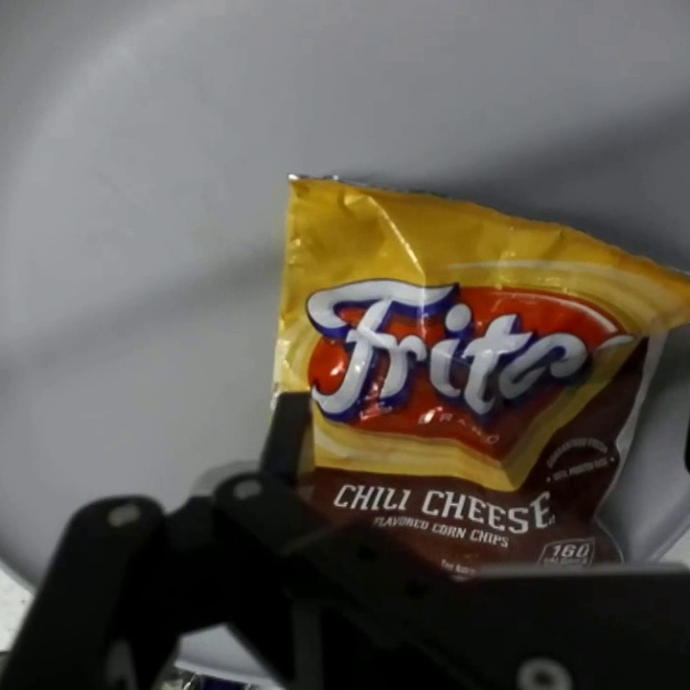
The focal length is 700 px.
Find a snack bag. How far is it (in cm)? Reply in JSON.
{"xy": [475, 324], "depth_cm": 18.6}
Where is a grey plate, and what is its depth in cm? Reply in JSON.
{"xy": [92, 130], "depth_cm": 19.1}
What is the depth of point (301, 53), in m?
0.186
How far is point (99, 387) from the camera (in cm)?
21.9
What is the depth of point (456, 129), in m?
0.195
